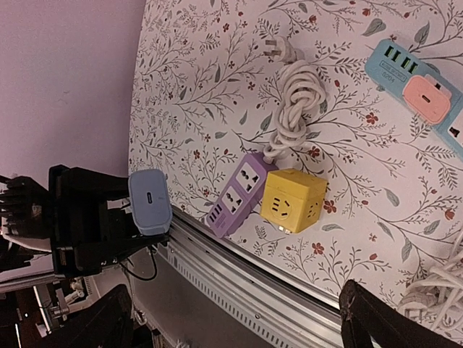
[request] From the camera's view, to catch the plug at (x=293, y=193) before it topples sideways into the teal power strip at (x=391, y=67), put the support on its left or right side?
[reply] right
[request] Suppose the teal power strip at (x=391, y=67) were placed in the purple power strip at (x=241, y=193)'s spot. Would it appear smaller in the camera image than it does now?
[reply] yes
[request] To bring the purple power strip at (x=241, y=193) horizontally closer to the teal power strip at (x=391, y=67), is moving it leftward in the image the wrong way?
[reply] yes
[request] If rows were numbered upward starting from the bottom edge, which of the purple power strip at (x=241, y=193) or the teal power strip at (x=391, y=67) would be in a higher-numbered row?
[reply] the teal power strip
